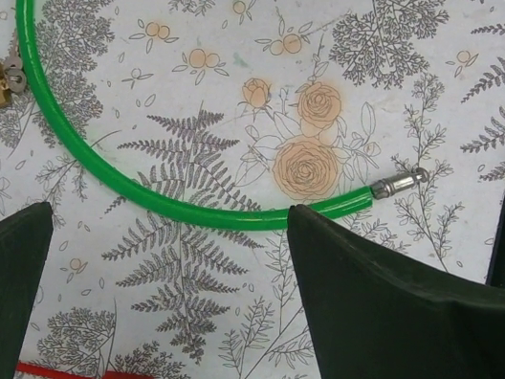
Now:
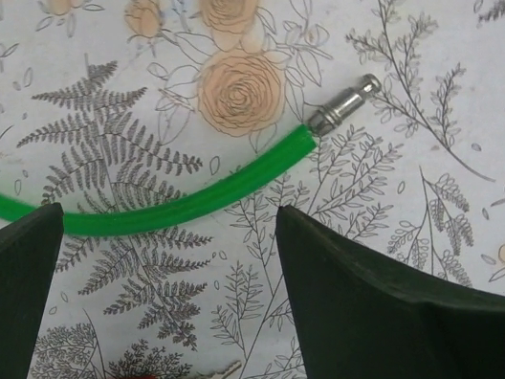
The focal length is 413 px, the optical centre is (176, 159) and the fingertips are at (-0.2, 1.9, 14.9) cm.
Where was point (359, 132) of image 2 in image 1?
[382, 226]
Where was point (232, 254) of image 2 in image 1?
[259, 289]
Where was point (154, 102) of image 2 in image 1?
[241, 153]
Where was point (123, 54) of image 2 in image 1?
[231, 111]
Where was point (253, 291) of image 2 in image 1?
[266, 325]
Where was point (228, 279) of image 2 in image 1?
[248, 309]
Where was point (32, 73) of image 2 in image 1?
[155, 98]
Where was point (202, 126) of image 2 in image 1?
[270, 183]
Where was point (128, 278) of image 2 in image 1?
[165, 284]
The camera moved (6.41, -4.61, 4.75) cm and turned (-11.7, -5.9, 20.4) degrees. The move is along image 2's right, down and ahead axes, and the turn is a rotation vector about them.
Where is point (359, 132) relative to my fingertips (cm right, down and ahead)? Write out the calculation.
In image 1: (382, 226)
Lens distortion: small
Without the rotation = (382, 226) rotated by (11.7, 5.9, -20.4) degrees = (435, 55)
Disparity in y = 55 - 132 = -77 px
Pixels from centre = 55 - 159 = -104 px
Depth = (focal length · move down - pixels from centre · move ahead) / disparity = (413 · (-4.61) - (-104) · 4.75) / (-77) = (-1903.93 - (-494)) / (-77) = -1409.93 / (-77) = 18.3 cm
Right of the camera = (x - centre x) · depth / focal length = (359 - 176) · 18.3 / 413 = 8.1 cm
Down from the camera = (y - centre y) · depth / focal length = (132 - 159) · 18.3 / 413 = -1.2 cm
Offset = (right, down, depth) - fingertips = (8.1, -1.2, 18.3) - (-0.2, 1.9, 14.9) = (8.3, -3.1, 3.4) cm
Would closing now pinch that exact spot? no
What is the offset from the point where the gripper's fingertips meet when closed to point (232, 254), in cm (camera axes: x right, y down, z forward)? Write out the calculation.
In image 1: (259, 289)
Lens distortion: small
Without the rotation = (259, 289) rotated by (11.7, 5.9, -20.4) degrees = (326, 161)
Disparity in x = 326 - 232 = 94 px
Pixels from centre = 326 - 176 = 150 px
Depth = (focal length · move right - pixels from centre · move ahead) / disparity = (413 · 6.41 - 150 · 4.75) / 94 = (2647.33 - 712.5) / 94 = 1934.83 / 94 = 20.6 cm
Right of the camera = (x - centre x) · depth / focal length = (232 - 176) · 20.6 / 413 = 2.8 cm
Down from the camera = (y - centre y) · depth / focal length = (254 - 159) · 20.6 / 413 = 4.7 cm
Offset = (right, down, depth) - fingertips = (2.8, 4.7, 20.6) - (-0.2, 1.9, 14.9) = (3.0, 2.8, 5.7) cm
Would closing now pinch that exact spot? no
